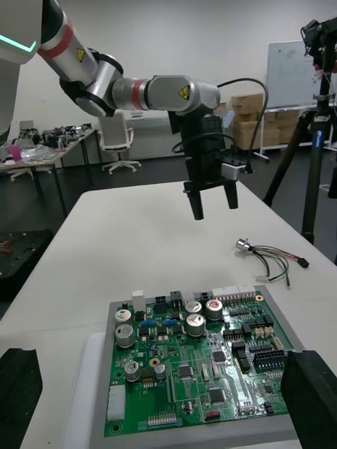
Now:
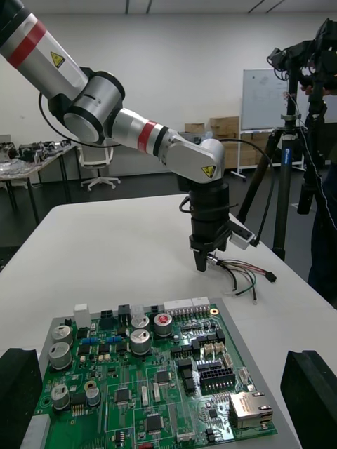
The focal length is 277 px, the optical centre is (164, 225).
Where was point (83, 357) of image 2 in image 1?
[144, 337]
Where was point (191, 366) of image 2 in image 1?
[244, 347]
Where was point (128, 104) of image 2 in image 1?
hidden
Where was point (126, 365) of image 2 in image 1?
[184, 345]
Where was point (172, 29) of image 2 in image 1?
[192, 2]
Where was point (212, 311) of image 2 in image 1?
[257, 297]
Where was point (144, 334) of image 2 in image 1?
[199, 319]
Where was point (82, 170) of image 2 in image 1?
[103, 153]
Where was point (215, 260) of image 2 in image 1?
[247, 246]
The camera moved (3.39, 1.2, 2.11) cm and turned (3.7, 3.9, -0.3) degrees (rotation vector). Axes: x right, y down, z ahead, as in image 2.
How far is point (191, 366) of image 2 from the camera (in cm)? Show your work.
In image 1: (244, 347)
Lens distortion: small
With the camera's turn undone = (244, 347) rotated by (-3.7, -3.9, 0.3) degrees = (225, 367)
Parallax in x = 225 - 191 = 34 px
Pixels from centre = 225 - 164 = 61 px
Depth = (focal length · move right - pixels from centre · move ahead) / parallax = (277 · 3.39 - 61 · 2.11) / 34 = (939.03 - 128.71) / 34 = 810.32 / 34 = 23.8 cm
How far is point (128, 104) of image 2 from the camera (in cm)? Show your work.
In image 1: hidden, so can't triangulate
Estimated depth ≈ 453.3 cm
